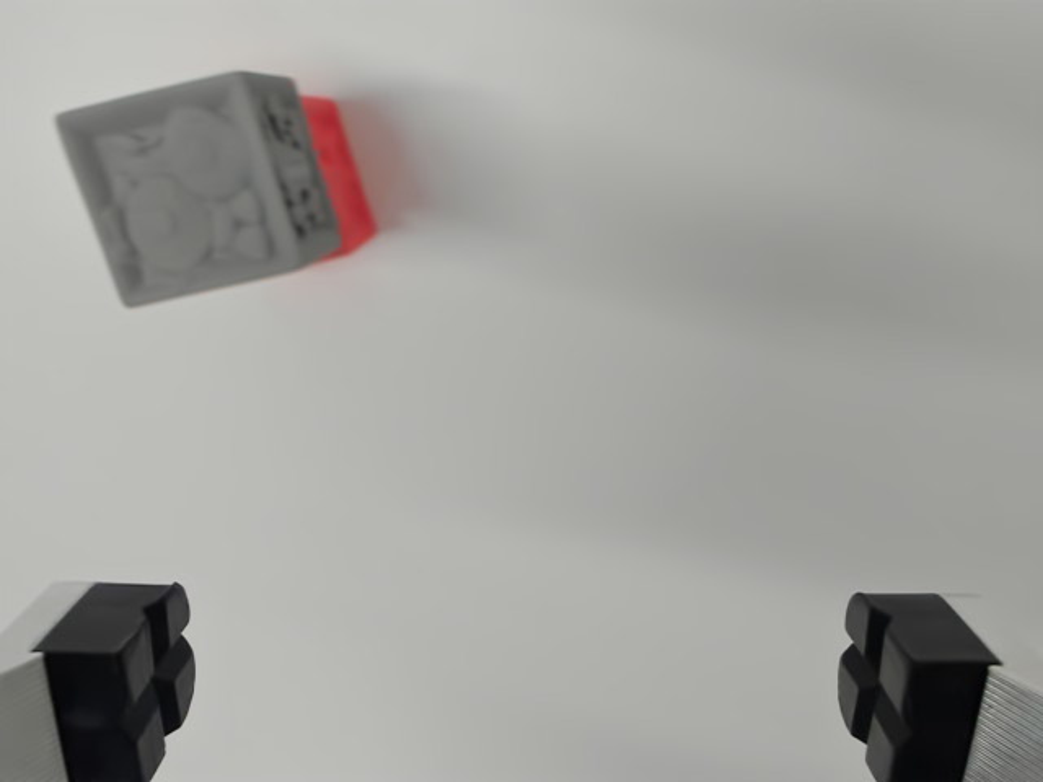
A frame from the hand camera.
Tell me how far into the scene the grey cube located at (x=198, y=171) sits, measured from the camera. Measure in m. about 0.230 metres
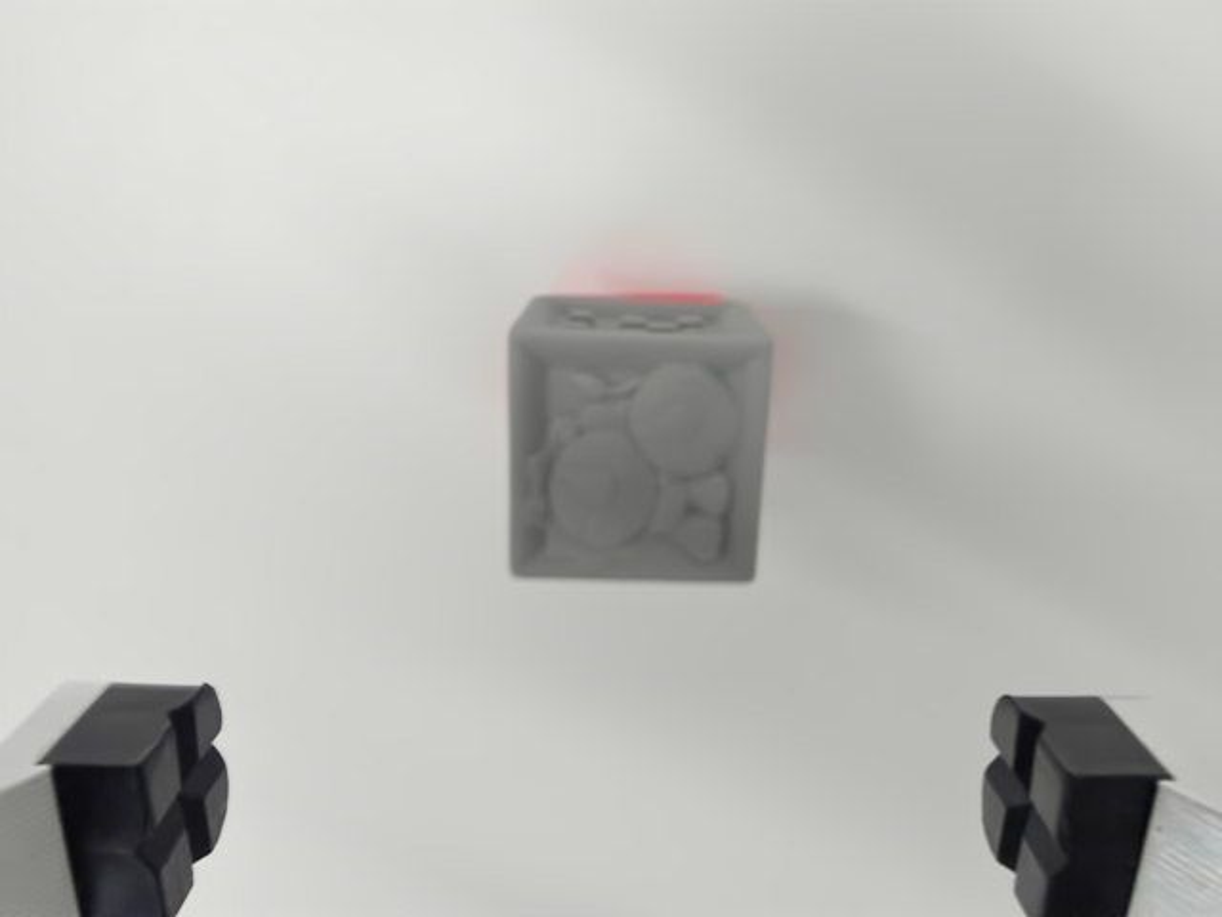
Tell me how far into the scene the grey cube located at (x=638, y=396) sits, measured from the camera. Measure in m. about 0.202 metres
